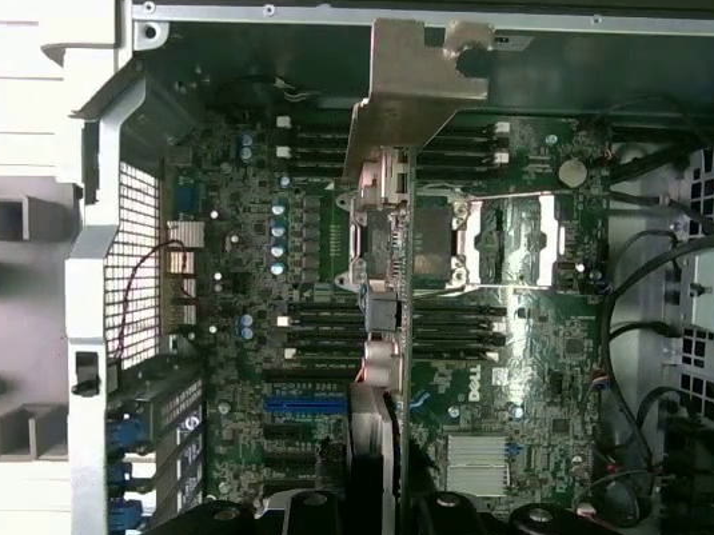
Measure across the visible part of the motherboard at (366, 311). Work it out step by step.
Physical size ≈ 29.7 cm
Endpoints: (176, 308), (597, 316)
Size in pixels = √((597 - 176)² + (316 - 308)²) = 421 px
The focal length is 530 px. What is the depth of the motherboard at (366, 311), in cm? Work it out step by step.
Depth = focal length × physical size / size in pixels = 530 × 29.7 / 421 = 37.4 cm
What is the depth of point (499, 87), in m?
0.318
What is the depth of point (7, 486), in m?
0.400
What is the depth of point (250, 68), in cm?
29.2
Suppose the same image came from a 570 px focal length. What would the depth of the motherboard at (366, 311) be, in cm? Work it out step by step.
Depth = focal length × physical size / size in pixels = 570 × 29.7 / 421 = 40.2 cm
